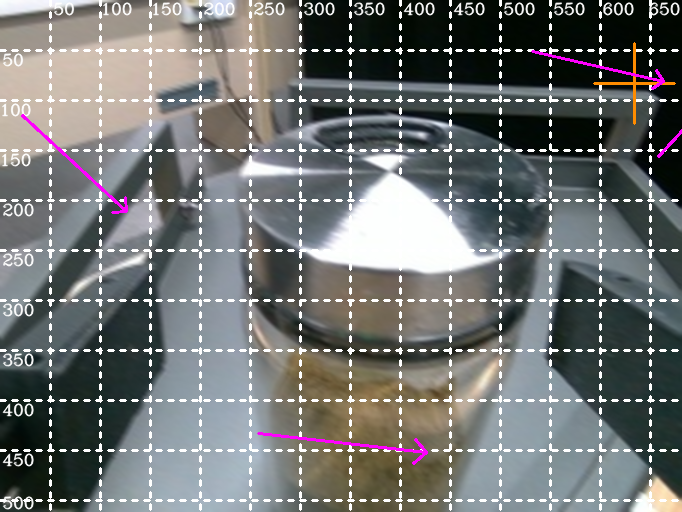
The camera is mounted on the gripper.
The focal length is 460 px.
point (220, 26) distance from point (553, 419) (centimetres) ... 144.2
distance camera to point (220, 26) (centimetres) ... 133.5
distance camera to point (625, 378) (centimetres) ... 8.4
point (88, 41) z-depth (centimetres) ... 112.2
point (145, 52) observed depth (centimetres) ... 123.0
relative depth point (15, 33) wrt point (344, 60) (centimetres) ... -55.4
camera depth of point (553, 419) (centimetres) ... 17.0
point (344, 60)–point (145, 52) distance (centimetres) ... 64.8
